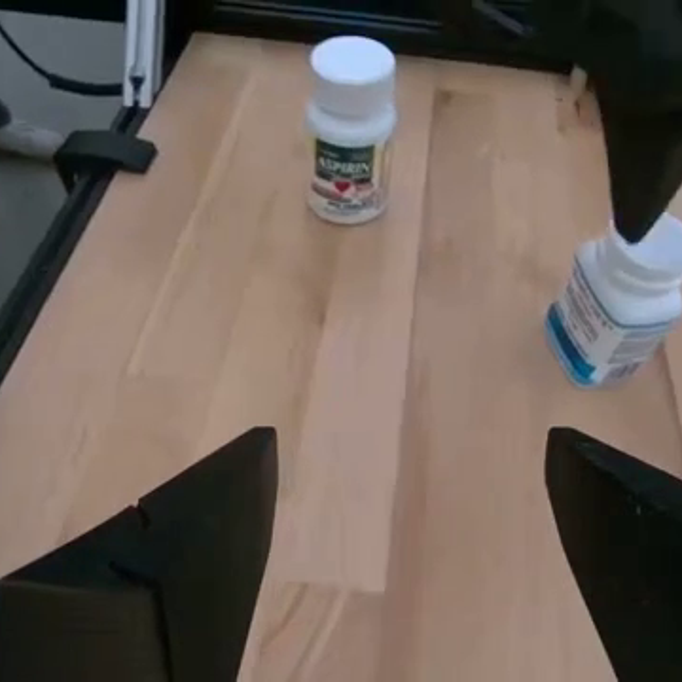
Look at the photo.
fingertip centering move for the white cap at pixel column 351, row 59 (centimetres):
1.7 to the left; 8.2 up
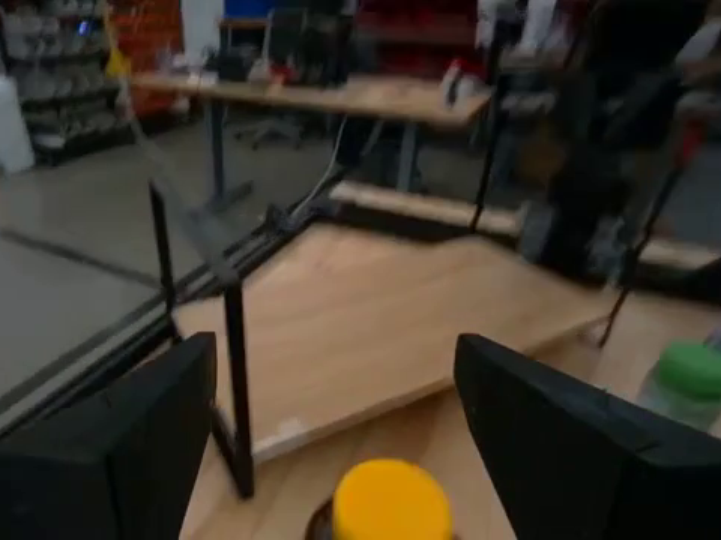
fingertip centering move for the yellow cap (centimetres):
0.9 to the right; 2.6 down
